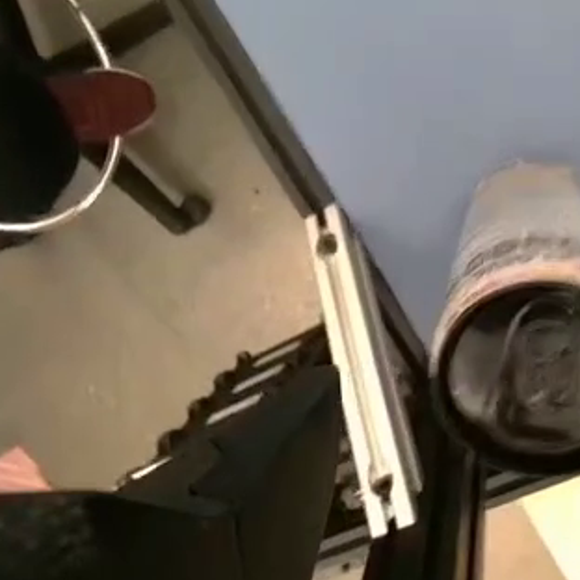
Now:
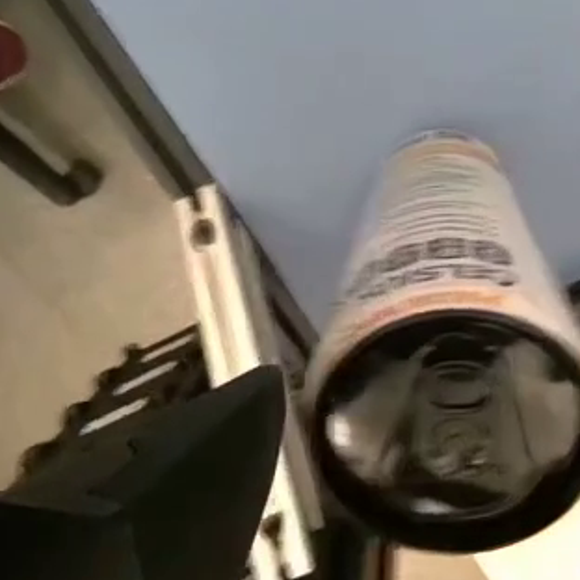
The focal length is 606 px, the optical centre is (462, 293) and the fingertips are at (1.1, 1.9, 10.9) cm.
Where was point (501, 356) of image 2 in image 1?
[579, 317]
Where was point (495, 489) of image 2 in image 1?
[572, 425]
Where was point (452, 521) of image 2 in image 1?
[539, 453]
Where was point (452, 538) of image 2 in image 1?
[538, 463]
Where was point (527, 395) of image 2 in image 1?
out of view
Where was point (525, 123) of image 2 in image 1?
out of view
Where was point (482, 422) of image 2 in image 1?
[565, 368]
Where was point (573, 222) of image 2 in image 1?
out of view
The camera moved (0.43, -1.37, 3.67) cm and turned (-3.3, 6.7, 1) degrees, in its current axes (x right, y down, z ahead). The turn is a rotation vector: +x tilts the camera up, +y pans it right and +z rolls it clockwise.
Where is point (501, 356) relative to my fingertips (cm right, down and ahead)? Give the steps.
In image 1: (579, 317)
Lens distortion: small
Corrected for the turn = (579, 317) rotated by (3.3, -6.7, -1) degrees = (507, 281)
Shift in y = 281 − 356 = -75 px
Pixels from centre = 281 − 293 = -12 px
Depth = (focal length × move down − pixels from centre × move ahead) ÷ shift = (606 × (-1.37) − (-12) × 3.67) ÷ (-75) = (-830.22 − (-44.04)) ÷ (-75) = -786.18 ÷ (-75) = 10.5 cm
Right of the camera = (x − centre x) × depth ÷ focal length = (501 − 462) × 10.5 ÷ 606 = 0.7 cm
Down from the camera = (y − centre y) × depth ÷ focal length = (356 − 293) × 10.5 ÷ 606 = 1.1 cm
From the fingertips = (right, down, depth) − fingertips = (0.7, 1.1, 10.5) − (1.1, 1.9, 10.9) = (-0.4, -0.8, -0.4) cm
Between the fingers? yes
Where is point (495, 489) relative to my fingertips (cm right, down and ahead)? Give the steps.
In image 1: (572, 425)
Lens distortion: small
Corrected for the turn = (572, 425) rotated by (3.3, -6.7, -1) degrees = (501, 386)
Shift in y = 386 − 489 = -103 px
Pixels from centre = 386 − 293 = 93 px
Depth = (focal length × move down − pixels from centre × move ahead) ÷ shift = (606 × (-1.37) − 93 × 3.67) ÷ (-103) = (-830.22 − 341.31) ÷ (-103) = -1171.53 ÷ (-103) = 11.4 cm
Right of the camera = (x − centre x) × depth ÷ focal length = (495 − 462) × 11.4 ÷ 606 = 0.6 cm
Down from the camera = (y − centre y) × depth ÷ focal length = (489 − 293) × 11.4 ÷ 606 = 3.7 cm
From the fingertips = (right, down, depth) − fingertips = (0.6, 3.7, 11.4) − (1.1, 1.9, 10.9) = (-0.5, 1.8, 0.5) cm
Between the fingers? no
